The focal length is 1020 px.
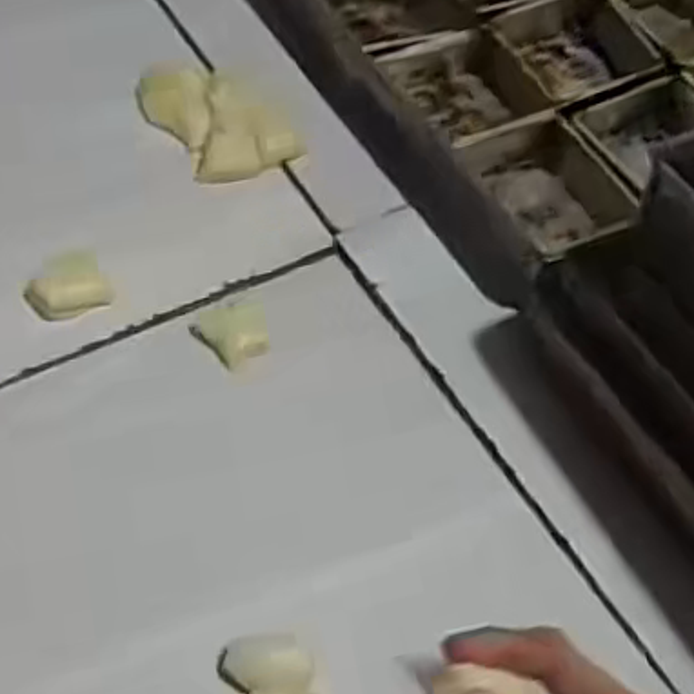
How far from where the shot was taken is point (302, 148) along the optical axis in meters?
0.75

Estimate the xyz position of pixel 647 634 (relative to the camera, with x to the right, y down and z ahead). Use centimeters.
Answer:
(17.0, 16.3, 57.0)

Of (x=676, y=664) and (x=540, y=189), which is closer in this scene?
(x=676, y=664)

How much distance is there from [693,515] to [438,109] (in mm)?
374

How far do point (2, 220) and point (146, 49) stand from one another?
0.17m

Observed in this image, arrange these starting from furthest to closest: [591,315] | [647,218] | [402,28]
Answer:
[402,28] > [591,315] > [647,218]

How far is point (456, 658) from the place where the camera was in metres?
0.36

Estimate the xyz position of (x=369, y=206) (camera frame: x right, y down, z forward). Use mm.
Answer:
(16, -101, 729)

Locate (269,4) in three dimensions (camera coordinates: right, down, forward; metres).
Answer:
(-0.060, -0.267, 0.799)

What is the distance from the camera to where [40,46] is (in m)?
0.80

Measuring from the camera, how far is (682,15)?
0.89 meters

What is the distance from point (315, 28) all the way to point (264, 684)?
1.633 ft

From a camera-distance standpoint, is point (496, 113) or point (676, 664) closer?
point (676, 664)

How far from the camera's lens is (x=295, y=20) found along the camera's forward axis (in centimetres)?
79.0

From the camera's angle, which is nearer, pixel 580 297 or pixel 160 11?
pixel 580 297

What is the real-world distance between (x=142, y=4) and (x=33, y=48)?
0.302ft

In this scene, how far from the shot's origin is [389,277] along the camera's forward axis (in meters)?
0.70

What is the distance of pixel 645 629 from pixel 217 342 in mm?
310

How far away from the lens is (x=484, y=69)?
2.606ft

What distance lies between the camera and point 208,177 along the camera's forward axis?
73.3 cm

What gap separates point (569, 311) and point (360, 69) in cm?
27.2

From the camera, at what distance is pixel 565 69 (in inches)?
33.27

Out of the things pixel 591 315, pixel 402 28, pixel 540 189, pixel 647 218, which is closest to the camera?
pixel 647 218
